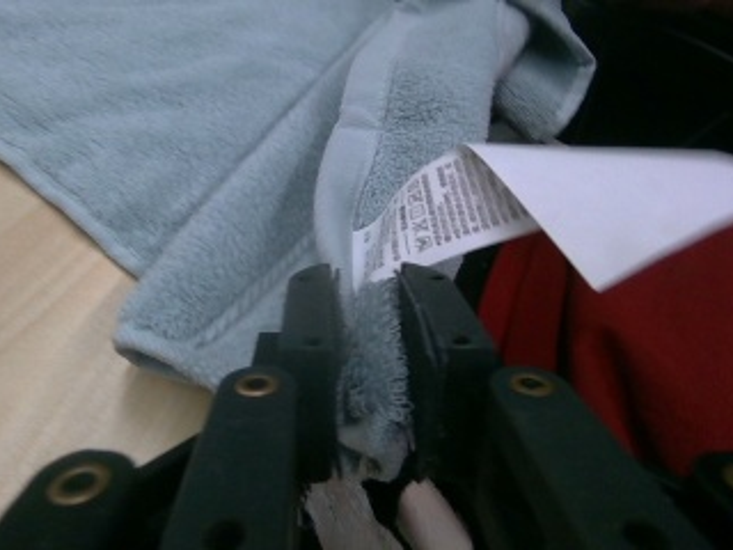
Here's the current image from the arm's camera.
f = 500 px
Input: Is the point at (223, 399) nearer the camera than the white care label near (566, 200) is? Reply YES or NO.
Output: YES.
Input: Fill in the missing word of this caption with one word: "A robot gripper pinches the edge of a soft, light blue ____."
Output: Towel
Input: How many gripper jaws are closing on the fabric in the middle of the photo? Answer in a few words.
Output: Two gripper jaws
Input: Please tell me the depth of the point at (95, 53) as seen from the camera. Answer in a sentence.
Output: It's 21.6 centimetres away.
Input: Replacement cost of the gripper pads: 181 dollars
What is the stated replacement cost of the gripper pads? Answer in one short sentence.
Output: The gripper pads cost 181 dollars to replace.
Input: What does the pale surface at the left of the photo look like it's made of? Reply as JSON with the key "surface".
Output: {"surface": "light wood"}
